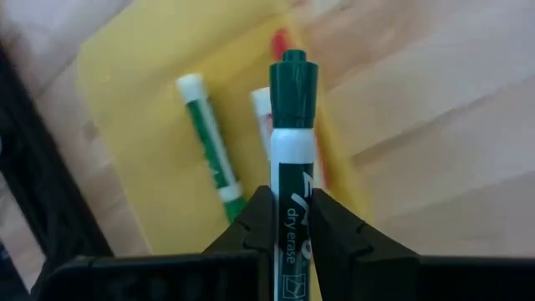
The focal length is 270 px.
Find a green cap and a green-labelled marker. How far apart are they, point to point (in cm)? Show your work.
Green cap: pixel (292, 76), depth ≈ 8.9 cm
Green-labelled marker: pixel (210, 142), depth ≈ 19.1 cm
Difference in the image plane ≈ 5.3 cm
Depth difference = 19.1 - 8.9 = 10.2 cm
Total distance = sqrt(difference in the image plane^2 + depth difference^2) = sqrt(5.3^2 + 10.2^2) = 11.5 cm
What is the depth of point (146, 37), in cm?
21.2
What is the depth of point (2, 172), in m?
0.274
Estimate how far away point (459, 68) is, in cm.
14.7
